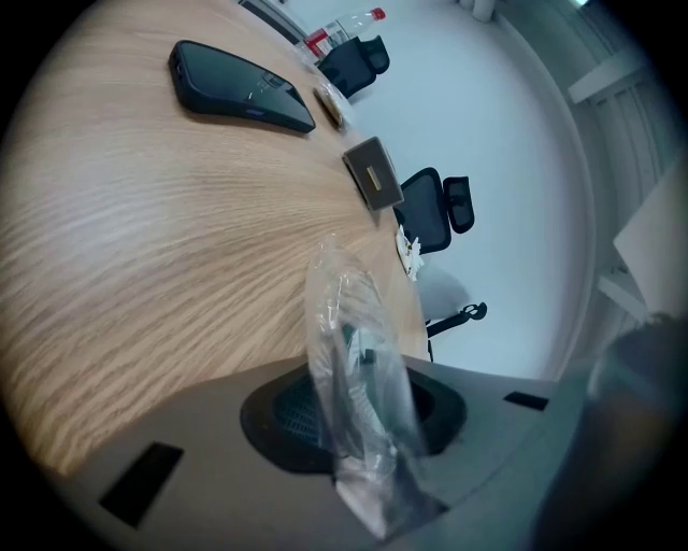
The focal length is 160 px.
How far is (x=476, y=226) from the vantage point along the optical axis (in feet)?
3.67

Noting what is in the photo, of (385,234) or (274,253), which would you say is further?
(385,234)

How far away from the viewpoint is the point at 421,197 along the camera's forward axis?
803 mm

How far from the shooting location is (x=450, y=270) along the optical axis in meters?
1.34

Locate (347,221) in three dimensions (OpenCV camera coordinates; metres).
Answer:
(0.003, -0.065, 0.196)

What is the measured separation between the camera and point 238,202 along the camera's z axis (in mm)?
75

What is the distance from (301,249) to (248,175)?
59 mm

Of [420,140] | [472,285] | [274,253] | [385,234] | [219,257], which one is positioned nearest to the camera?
[219,257]

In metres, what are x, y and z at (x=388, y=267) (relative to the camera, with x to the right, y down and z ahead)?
(0.089, -0.012, 0.325)

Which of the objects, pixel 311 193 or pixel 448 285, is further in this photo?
pixel 448 285

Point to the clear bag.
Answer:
(348, 324)

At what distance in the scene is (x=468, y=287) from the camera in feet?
4.32

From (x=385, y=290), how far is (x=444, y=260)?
1353 mm

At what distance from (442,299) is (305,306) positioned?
5.523 feet

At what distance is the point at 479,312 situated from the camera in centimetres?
110.5

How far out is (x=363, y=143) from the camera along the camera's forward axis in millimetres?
216

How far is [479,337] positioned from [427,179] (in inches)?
68.16

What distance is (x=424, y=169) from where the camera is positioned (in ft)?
2.31
